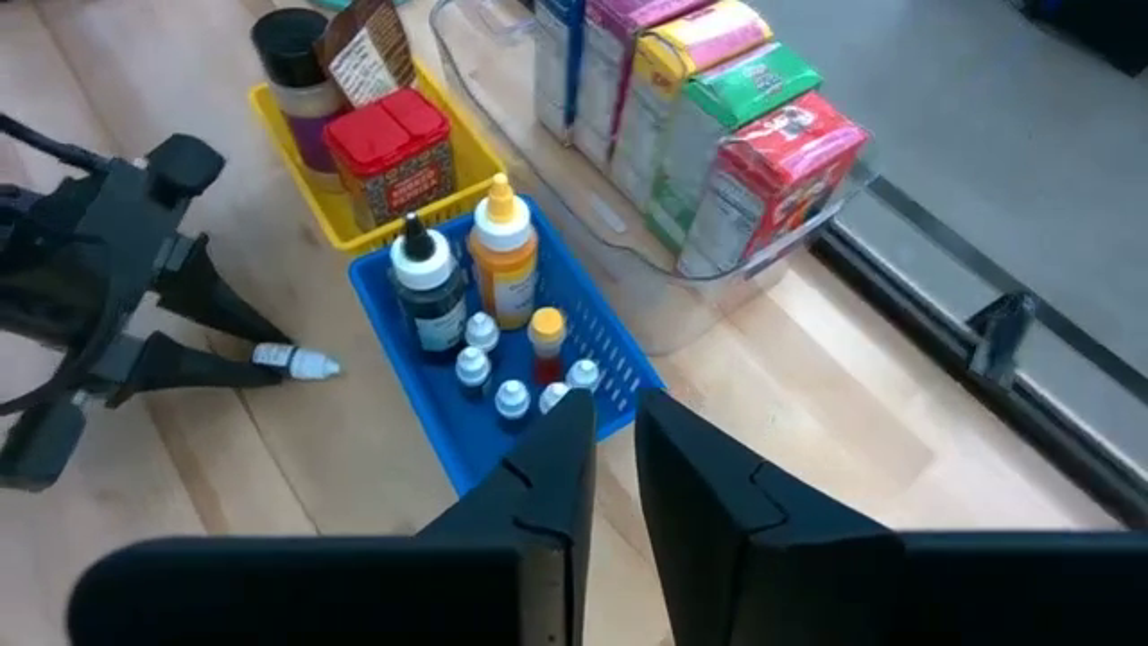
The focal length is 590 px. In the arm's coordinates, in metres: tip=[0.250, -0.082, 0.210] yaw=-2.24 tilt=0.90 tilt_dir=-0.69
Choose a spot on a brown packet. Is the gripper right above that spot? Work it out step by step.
Brown packet: at (365, 47)
Going straight down, the gripper lands at: (581, 579)
Gap right in the picture ≈ -0.129 m
Gap up in the picture ≈ 0.274 m
Picture right, in the arm's axes = (cos(yaw), sin(yaw)) = (cos(-2.24), sin(-2.24)) = (-0.620, -0.784)
Picture up, in the arm's axes = (-sin(yaw), cos(yaw)) = (0.784, -0.620)
Move = gap right · picture right + gap up · picture up = -0.129 · (-0.620, -0.784) + 0.274 · (0.784, -0.620) = (0.295, -0.069) m
New position = tip + move = (0.250, -0.082) + (0.295, -0.069) = (0.545, -0.151) m
Length of the move = √(0.295² + (-0.069)²) = 0.303 m
Lined up (within 0.02 m)? 0.303 ≥ 0.02, so no
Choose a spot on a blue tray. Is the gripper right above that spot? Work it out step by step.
Blue tray: at (469, 438)
Going straight down, the gripper lands at: (581, 579)
Gap right in the picture ≈ -0.063 m
Gap up in the picture ≈ 0.074 m
Picture right, in the arm's axes = (cos(yaw), sin(yaw)) = (cos(-2.24), sin(-2.24)) = (-0.620, -0.784)
Picture up, in the arm's axes = (-sin(yaw), cos(yaw)) = (0.784, -0.620)
Move = gap right · picture right + gap up · picture up = -0.063 · (-0.620, -0.784) + 0.074 · (0.784, -0.620) = (0.097, 0.004) m
New position = tip + move = (0.250, -0.082) + (0.097, 0.004) = (0.347, -0.078) m
Length of the move = √(0.097² + 0.004²) = 0.097 m
Lined up (within 0.02 m)? 0.097 ≥ 0.02, so no
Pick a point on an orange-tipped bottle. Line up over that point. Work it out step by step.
Orange-tipped bottle: at (504, 235)
Going straight down, the gripper lands at: (581, 579)
Gap right in the picture ≈ -0.040 m
Gap up in the picture ≈ 0.142 m
Picture right, in the arm's axes = (cos(yaw), sin(yaw)) = (cos(-2.24), sin(-2.24)) = (-0.620, -0.784)
Picture up, in the arm's axes = (-sin(yaw), cos(yaw)) = (0.784, -0.620)
Move = gap right · picture right + gap up · picture up = -0.040 · (-0.620, -0.784) + 0.142 · (0.784, -0.620) = (0.136, -0.057) m
New position = tip + move = (0.250, -0.082) + (0.136, -0.057) = (0.386, -0.139) m
Length of the move = √(0.136² + (-0.057)²) = 0.147 m
Lined up before moving (within 0.02 m)? 0.147 ≥ 0.02, so no
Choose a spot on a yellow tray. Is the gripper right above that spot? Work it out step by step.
Yellow tray: at (476, 162)
Going straight down, the gripper lands at: (581, 579)
Gap right in the picture ≈ -0.068 m
Gap up in the picture ≈ 0.244 m
Picture right, in the arm's axes = (cos(yaw), sin(yaw)) = (cos(-2.24), sin(-2.24)) = (-0.620, -0.784)
Picture up, in the arm's axes = (-sin(yaw), cos(yaw)) = (0.784, -0.620)
Move = gap right · picture right + gap up · picture up = -0.068 · (-0.620, -0.784) + 0.244 · (0.784, -0.620) = (0.233, -0.098) m
New position = tip + move = (0.250, -0.082) + (0.233, -0.098) = (0.483, -0.180) m
Length of the move = √(0.233² + (-0.098)²) = 0.253 m
Lined up (within 0.02 m)? 0.253 ≥ 0.02, so no
